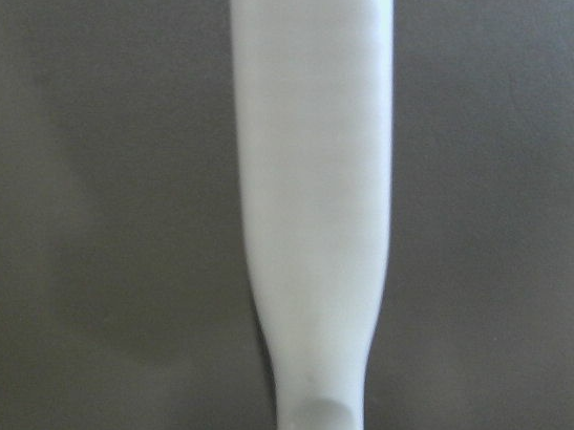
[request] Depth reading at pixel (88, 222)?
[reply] 18 cm.
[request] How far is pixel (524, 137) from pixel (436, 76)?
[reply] 4 cm.
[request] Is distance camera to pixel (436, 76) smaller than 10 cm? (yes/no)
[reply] No.
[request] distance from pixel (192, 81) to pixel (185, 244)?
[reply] 6 cm.
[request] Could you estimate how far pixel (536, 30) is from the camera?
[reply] 18 cm.
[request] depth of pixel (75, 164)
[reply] 18 cm.
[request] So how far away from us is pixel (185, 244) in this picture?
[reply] 18 cm.
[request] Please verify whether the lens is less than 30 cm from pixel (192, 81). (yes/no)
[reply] Yes.
